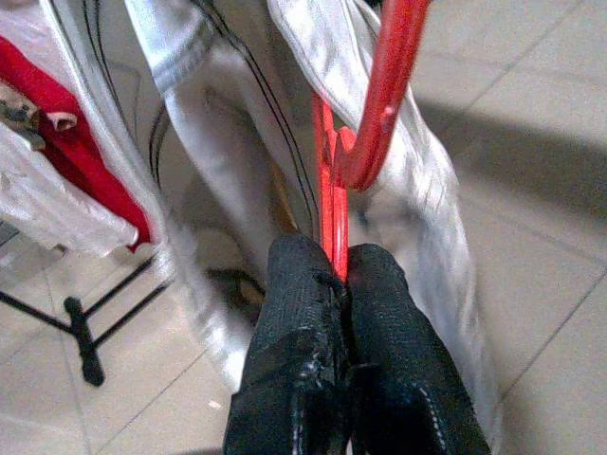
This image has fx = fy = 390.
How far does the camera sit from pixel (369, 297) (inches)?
2.8 inches.
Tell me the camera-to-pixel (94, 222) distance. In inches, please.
34.6 inches.
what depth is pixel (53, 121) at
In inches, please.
29.3 inches.
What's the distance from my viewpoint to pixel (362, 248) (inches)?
3.6 inches.
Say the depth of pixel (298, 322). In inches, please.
2.4 inches.
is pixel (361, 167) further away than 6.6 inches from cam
No.
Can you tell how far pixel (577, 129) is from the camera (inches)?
37.2 inches.
